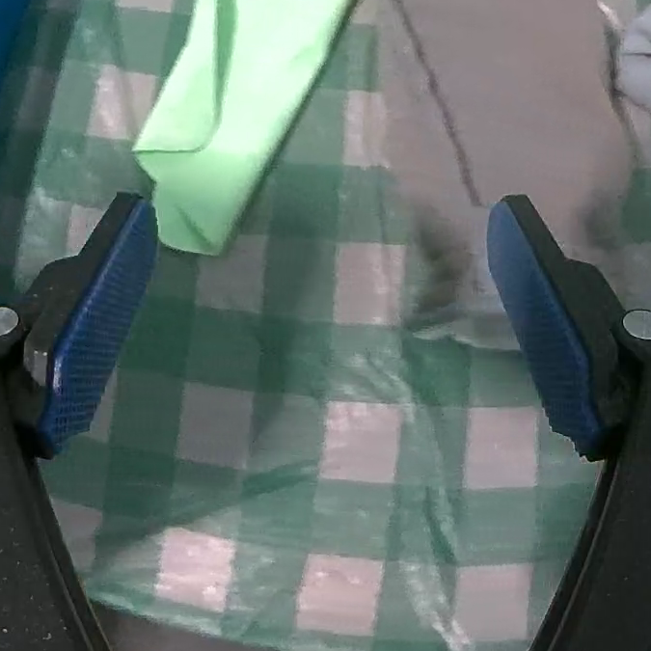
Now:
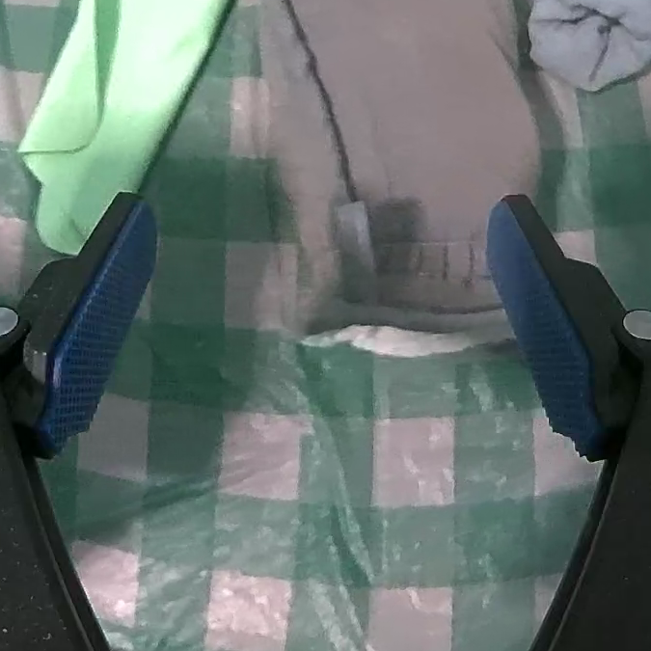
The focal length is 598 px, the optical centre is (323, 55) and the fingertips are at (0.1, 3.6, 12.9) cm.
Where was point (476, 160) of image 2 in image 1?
[575, 176]
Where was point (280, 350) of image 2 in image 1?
[385, 344]
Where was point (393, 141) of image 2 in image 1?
[504, 155]
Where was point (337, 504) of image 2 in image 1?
[431, 487]
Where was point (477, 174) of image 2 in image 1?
[574, 188]
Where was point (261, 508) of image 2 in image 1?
[359, 492]
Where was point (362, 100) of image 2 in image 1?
[477, 117]
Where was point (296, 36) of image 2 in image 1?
[416, 55]
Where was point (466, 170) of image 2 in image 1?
[565, 184]
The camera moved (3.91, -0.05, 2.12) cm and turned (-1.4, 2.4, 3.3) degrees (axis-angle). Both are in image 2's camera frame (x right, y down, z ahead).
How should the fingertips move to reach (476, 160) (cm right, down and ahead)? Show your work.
Match in image 1: (575, 176)
Lens distortion: too large to triangulate
Estimated depth ≈ 18.8 cm
Right of the camera ≈ 5.0 cm
Down from the camera ≈ 3.4 cm
From the fingertips = (right, down, depth) - fingertips = (5.0, 3.4, 18.8) - (0.1, 3.6, 12.9) = (4.9, -0.2, 5.9) cm
If I closed now, would that point be between the fingertips? no
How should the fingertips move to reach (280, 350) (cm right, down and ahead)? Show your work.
Match in image 1: (385, 344)
Lens distortion: too large to triangulate
Estimated depth ≈ 20.8 cm
Right of the camera ≈ -1.6 cm
Down from the camera ≈ 11.3 cm
From the fingertips = (right, down, depth) - fingertips = (-1.6, 11.3, 20.8) - (0.1, 3.6, 12.9) = (-1.7, 7.7, 7.9) cm
If I closed now, would that point be between the fingertips? no
